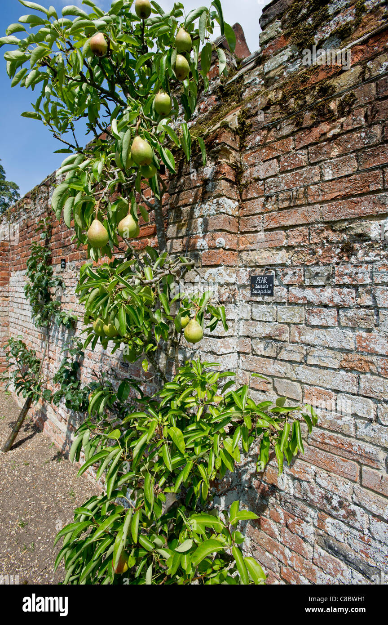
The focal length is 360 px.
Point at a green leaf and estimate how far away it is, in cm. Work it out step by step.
Position in the image: (121, 538)
Edges: (113, 567), (131, 508)
Size in the image = √((131 − 113)² + (567 − 508)²) = 62 px
Physical size ≈ 13.6 cm
Depth = focal length × physical size / size in the image = 360 × 13.6 / 62 = 79.0 cm
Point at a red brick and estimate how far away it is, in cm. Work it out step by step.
Position in the image: (346, 186)
Edges: (307, 195), (381, 178)
Size in the image = √((381 − 307)² + (195 − 178)²) = 76 px
Physical size ≈ 18.8 cm
Depth = focal length × physical size / size in the image = 360 × 18.8 / 76 = 89.1 cm
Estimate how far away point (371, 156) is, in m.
0.83
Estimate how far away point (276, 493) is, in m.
1.00
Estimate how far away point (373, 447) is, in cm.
83.0
